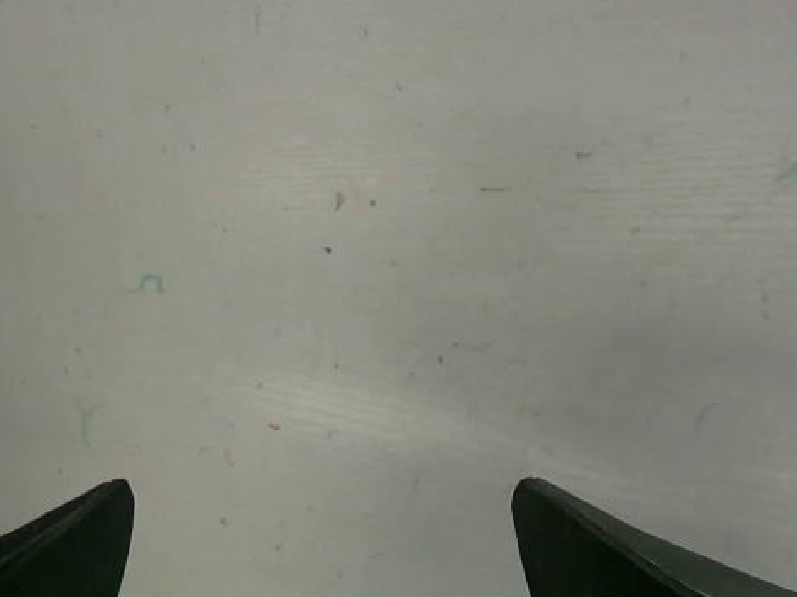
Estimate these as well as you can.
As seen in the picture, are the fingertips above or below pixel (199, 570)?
above
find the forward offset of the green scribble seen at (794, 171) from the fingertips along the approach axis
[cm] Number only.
9.5
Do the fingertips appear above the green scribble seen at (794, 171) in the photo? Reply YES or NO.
NO
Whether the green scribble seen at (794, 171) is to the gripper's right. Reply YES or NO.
YES
